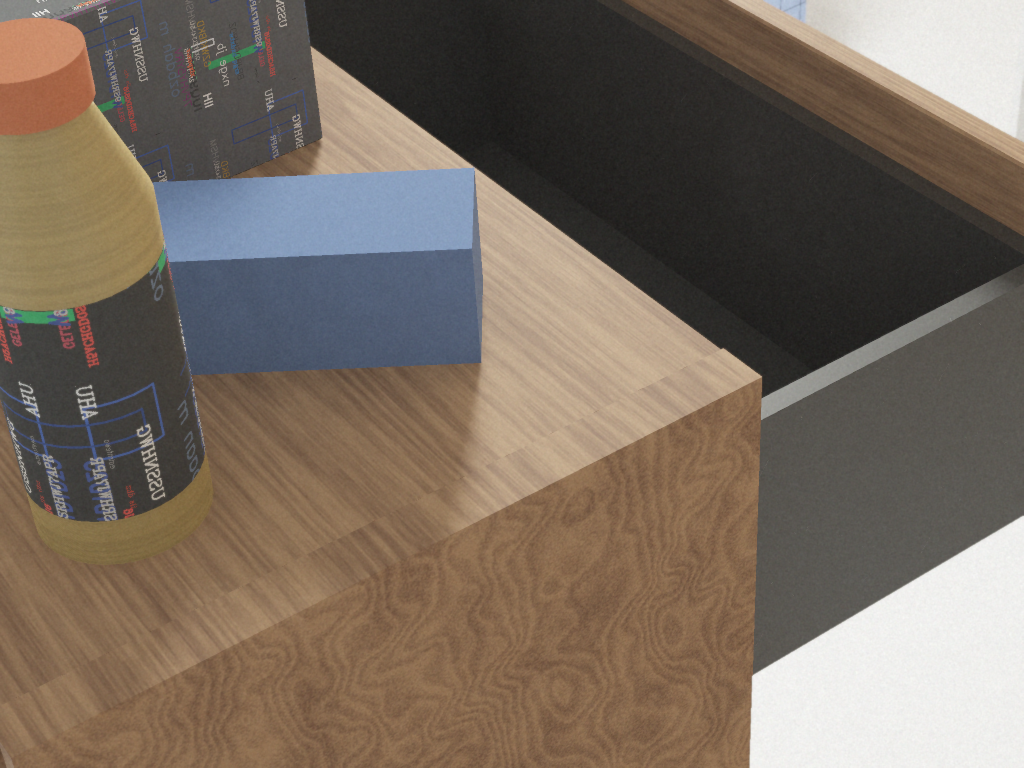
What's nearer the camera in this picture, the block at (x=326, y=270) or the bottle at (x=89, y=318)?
the bottle
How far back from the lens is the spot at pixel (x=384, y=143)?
0.661 m
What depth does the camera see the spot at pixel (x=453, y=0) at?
0.900 m
